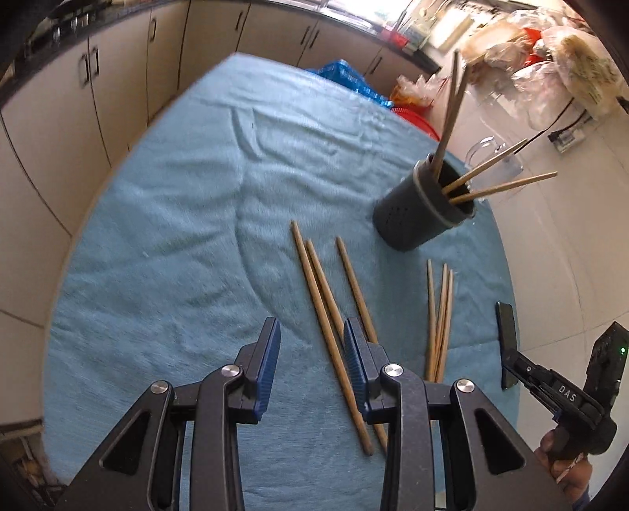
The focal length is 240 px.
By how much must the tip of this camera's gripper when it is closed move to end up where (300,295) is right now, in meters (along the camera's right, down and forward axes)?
(-0.010, -0.006, 0.080)

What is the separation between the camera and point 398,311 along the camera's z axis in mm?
247

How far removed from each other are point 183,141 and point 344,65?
0.774 metres

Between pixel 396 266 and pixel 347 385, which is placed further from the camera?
pixel 396 266

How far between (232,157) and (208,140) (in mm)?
42

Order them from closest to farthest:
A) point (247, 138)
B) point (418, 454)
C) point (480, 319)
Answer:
point (418, 454) → point (247, 138) → point (480, 319)

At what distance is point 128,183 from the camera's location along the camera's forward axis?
17.7 cm

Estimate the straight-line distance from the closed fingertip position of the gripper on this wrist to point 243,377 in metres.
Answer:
0.061

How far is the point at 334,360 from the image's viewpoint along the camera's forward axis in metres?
0.195

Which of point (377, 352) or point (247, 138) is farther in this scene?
point (247, 138)

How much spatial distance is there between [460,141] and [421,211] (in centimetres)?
87.0

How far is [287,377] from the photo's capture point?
177mm

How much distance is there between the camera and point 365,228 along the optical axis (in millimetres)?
273

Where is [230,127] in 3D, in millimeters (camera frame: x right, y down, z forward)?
(-103, -167, 255)

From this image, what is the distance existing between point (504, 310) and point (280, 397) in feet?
1.362

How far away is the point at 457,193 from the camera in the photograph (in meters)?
0.240

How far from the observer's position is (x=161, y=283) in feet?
0.539

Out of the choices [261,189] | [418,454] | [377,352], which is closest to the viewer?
[418,454]

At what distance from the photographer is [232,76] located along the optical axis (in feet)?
1.001

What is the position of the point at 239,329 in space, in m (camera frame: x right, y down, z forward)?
(-0.057, 0.052, 0.178)

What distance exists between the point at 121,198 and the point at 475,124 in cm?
109.7

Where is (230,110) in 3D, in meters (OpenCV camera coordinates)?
(-0.111, -0.206, 0.268)

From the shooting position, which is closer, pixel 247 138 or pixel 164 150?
pixel 164 150

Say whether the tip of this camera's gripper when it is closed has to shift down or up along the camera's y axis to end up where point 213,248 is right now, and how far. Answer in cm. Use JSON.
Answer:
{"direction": "up", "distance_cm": 4.6}

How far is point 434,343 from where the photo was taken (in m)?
0.241

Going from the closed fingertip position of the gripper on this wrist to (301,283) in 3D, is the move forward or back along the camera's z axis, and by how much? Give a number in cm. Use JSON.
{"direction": "forward", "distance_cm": 8.4}

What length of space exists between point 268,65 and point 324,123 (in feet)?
0.695
